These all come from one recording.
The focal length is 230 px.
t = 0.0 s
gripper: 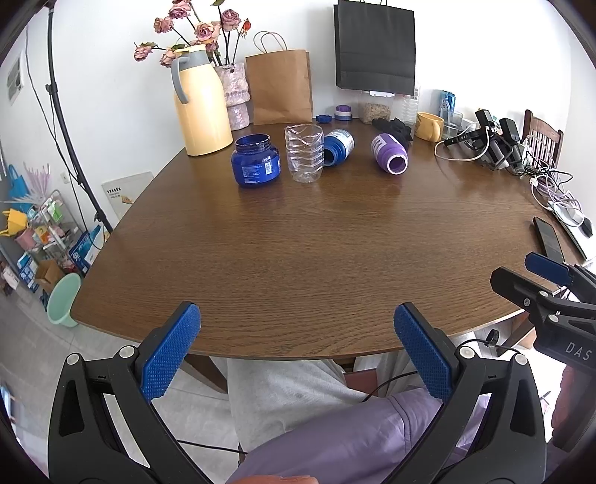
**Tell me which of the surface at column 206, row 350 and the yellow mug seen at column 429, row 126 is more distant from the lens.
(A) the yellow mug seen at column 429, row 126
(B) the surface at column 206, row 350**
(A)

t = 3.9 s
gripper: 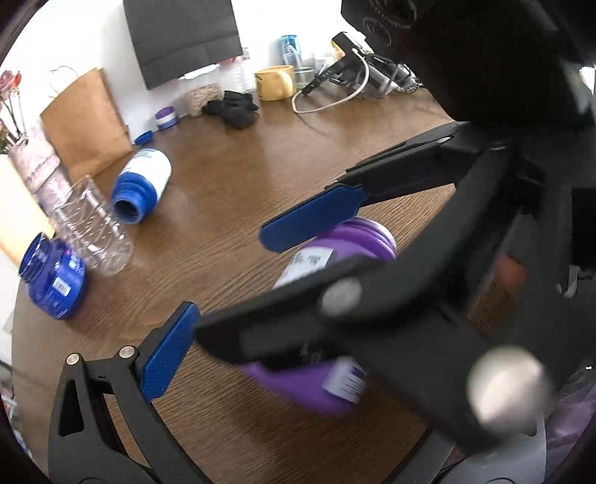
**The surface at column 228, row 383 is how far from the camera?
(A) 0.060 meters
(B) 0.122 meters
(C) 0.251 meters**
(B)

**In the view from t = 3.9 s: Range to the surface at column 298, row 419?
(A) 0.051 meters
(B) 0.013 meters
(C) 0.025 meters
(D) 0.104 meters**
(D)

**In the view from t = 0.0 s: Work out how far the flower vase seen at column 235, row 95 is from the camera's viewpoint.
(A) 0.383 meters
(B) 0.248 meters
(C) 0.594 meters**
(C)

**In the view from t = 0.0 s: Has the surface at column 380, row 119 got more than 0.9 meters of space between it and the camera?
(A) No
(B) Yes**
(A)

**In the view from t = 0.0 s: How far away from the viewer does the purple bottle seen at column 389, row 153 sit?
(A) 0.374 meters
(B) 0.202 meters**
(A)

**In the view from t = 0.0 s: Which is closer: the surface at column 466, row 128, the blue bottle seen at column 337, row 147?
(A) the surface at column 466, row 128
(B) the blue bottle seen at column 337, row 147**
(B)

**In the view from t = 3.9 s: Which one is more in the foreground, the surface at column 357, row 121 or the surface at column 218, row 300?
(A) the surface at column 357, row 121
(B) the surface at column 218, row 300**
(B)

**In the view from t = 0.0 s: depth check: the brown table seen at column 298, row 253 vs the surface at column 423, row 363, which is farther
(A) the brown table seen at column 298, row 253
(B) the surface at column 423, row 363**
(A)

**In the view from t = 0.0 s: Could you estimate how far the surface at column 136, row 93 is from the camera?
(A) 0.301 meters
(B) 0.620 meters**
(B)

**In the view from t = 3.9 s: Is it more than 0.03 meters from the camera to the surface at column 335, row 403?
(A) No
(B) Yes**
(B)

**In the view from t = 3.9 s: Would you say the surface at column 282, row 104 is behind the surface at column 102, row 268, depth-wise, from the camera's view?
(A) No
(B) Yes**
(B)

